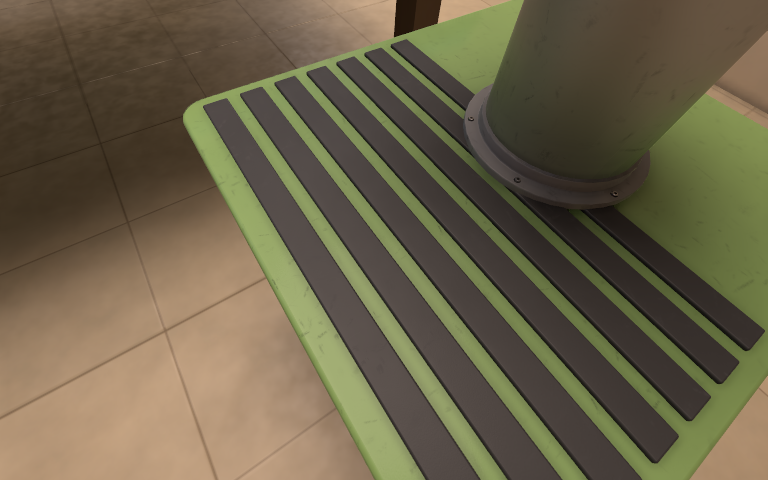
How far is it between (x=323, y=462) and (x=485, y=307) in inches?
22.18

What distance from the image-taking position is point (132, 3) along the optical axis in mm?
1452

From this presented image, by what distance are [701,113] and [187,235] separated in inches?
40.72

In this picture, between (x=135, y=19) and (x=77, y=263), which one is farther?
(x=135, y=19)

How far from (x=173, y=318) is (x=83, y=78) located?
1.06m

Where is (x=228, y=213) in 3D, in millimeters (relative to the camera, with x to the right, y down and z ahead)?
(-434, -74, 905)

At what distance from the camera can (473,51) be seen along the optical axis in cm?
44.4

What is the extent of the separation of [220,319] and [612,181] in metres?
0.78

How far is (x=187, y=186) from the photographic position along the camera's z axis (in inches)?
37.24

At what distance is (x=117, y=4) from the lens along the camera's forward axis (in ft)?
4.73

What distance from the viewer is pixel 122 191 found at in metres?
0.93

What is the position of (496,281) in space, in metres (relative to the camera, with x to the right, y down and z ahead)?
(0.092, 0.034, 0.264)

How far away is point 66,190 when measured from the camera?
0.92 meters

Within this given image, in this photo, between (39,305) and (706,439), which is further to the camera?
(39,305)

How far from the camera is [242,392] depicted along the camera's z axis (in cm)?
67.9

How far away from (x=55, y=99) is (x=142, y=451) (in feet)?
3.96

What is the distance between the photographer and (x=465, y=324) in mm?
247

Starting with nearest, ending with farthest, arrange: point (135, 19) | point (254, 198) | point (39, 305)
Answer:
point (254, 198) → point (39, 305) → point (135, 19)

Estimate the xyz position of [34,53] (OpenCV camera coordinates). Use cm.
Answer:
(-132.9, -70.9, 123.3)

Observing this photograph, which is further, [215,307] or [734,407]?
[215,307]

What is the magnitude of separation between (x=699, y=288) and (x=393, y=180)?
27.6cm

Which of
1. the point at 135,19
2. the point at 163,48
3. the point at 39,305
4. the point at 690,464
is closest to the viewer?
the point at 690,464

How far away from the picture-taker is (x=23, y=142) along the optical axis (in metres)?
1.00
